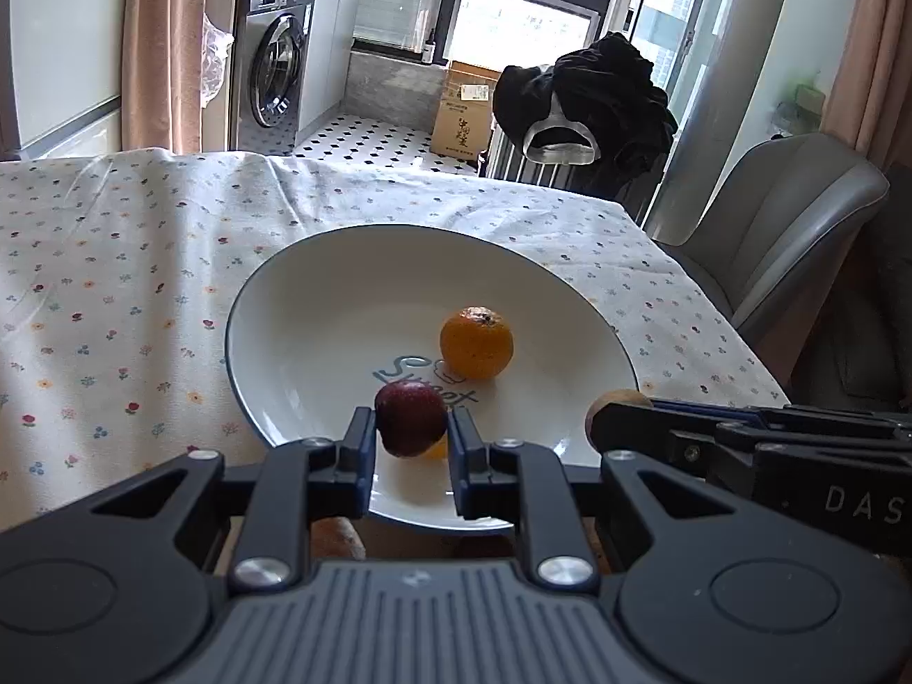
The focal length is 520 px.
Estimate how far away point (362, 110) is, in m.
2.83
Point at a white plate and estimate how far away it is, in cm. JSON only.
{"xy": [309, 313], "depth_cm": 28.0}
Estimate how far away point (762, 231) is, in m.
0.98
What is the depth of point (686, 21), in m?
1.24
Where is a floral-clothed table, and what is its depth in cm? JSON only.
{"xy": [38, 320], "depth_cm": 25.0}
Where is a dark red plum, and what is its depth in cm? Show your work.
Position in the image: (412, 416)
Opposite edges: (409, 457), (412, 379)
Size in pixels = √((412 - 409)² + (457 - 379)²) = 78 px
Actual size ≈ 2.2 cm
Depth = focal length × actual size / size in pixels = 520 × 2.2 / 78 = 14.7 cm
